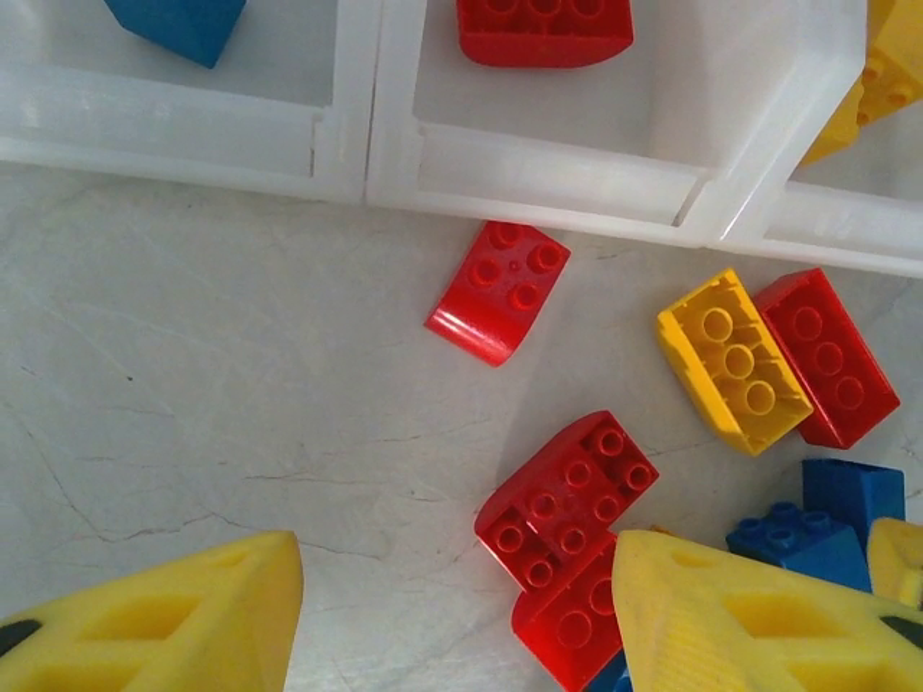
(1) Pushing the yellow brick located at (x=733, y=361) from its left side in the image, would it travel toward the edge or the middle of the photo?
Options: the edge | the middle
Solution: the edge
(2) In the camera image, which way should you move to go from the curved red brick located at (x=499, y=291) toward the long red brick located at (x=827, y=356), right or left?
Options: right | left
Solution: right
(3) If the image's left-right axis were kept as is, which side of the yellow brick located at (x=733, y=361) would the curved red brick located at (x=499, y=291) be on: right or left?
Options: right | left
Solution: left
